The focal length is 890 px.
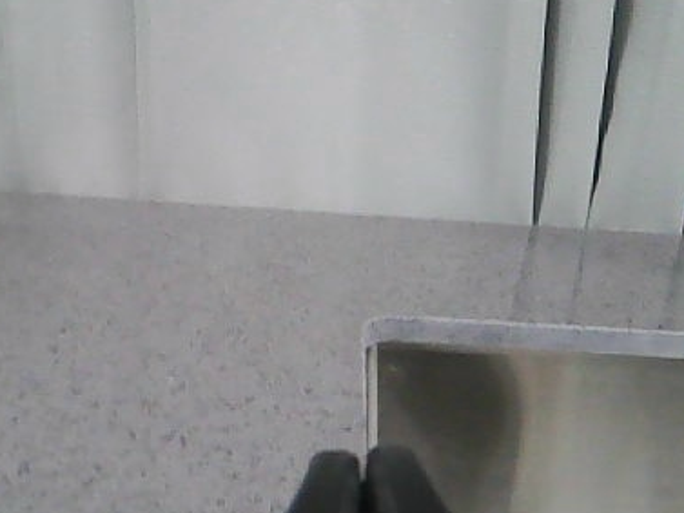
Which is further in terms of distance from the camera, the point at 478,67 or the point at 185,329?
the point at 478,67

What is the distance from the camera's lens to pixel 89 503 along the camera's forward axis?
1.016ft

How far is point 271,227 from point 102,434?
0.27 m

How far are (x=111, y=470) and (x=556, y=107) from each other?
0.42 metres

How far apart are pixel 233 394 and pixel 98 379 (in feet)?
0.19

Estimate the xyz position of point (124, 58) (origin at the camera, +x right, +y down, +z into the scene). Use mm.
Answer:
(-147, -133, 612)

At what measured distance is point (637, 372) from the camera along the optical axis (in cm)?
48.2

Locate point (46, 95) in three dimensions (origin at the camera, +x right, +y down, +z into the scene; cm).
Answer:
(-20.1, -10.9, 61.9)

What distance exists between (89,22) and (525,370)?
0.36 metres

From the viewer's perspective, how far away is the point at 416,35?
61.1 centimetres

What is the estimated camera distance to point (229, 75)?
2.032 ft

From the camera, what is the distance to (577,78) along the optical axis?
2.016 ft

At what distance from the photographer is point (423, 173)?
25.42 inches

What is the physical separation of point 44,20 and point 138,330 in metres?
0.27

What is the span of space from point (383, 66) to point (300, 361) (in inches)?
10.78

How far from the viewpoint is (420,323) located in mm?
475

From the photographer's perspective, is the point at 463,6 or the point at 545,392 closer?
the point at 545,392

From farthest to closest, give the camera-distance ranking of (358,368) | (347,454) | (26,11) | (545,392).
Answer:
(26,11)
(545,392)
(358,368)
(347,454)

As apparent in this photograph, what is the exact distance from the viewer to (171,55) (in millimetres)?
613

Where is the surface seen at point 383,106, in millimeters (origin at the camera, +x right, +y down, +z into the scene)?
(29, -105, 628)

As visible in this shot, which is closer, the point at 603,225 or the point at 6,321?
the point at 6,321

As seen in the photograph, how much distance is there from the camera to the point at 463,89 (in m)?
0.62

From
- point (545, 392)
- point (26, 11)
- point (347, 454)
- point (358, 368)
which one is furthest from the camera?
point (26, 11)
